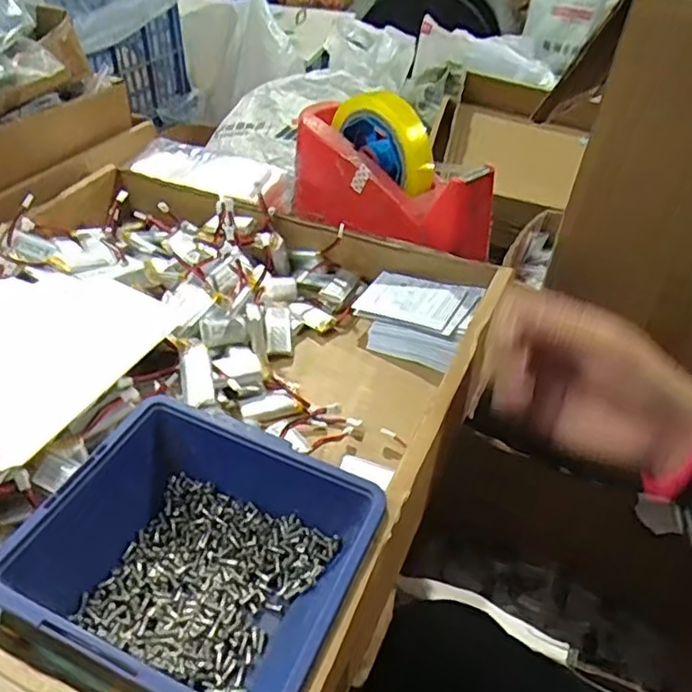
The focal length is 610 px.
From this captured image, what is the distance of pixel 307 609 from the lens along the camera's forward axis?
0.287 m

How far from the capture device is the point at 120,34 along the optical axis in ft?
4.697

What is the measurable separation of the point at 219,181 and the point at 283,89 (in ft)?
2.697

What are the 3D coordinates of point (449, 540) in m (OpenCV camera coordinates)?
(0.171, 0.321, 1.006)

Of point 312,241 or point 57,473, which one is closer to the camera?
point 57,473

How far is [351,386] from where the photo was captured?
439mm

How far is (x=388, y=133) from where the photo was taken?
0.492m

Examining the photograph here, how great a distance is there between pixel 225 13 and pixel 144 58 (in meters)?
0.307

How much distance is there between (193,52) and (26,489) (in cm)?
190.8

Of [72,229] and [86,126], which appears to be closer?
[72,229]

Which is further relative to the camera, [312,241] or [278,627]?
[312,241]

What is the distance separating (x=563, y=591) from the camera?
38.45 inches

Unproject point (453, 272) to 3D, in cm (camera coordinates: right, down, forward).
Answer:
(8.2, -5.7, 46.8)

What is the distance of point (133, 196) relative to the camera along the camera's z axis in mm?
555

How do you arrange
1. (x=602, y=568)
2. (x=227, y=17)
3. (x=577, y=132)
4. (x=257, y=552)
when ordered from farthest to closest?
1. (x=227, y=17)
2. (x=577, y=132)
3. (x=602, y=568)
4. (x=257, y=552)

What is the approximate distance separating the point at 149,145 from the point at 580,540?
0.834 m

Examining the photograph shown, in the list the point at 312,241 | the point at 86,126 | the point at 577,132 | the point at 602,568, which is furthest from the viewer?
the point at 577,132

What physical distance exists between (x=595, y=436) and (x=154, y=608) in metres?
0.248

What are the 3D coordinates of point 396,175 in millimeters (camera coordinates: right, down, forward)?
(42, -141, 503)

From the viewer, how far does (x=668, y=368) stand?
0.325 meters

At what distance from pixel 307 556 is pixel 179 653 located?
0.237ft

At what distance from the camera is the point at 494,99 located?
1.212m

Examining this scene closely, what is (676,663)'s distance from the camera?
948mm
